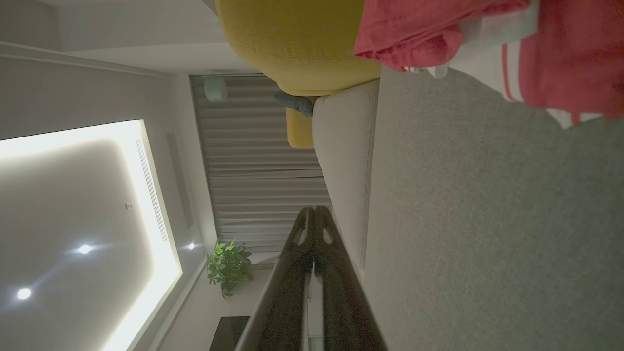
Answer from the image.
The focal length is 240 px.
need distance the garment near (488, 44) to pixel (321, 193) 396 cm
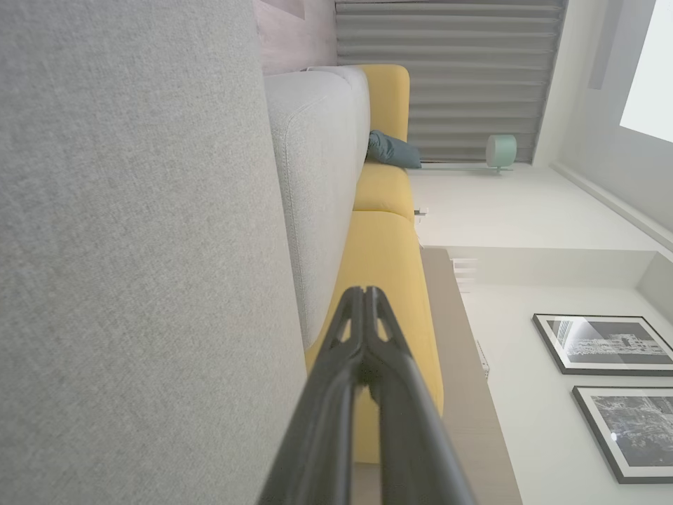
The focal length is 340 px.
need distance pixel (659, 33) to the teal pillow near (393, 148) 201 cm
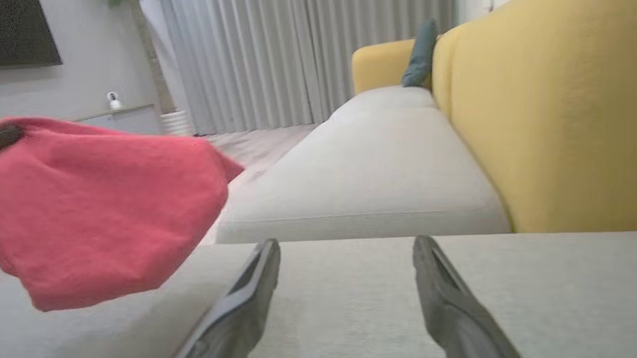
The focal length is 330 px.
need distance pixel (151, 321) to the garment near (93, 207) 13 cm
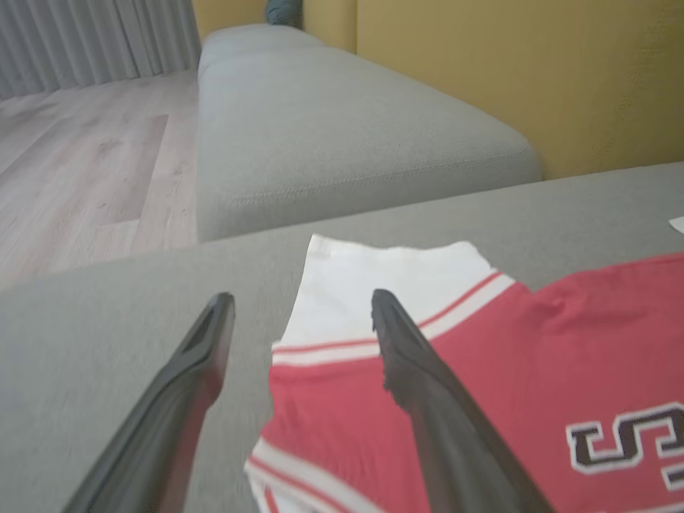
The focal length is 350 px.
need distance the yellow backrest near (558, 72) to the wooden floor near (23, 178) 184 cm
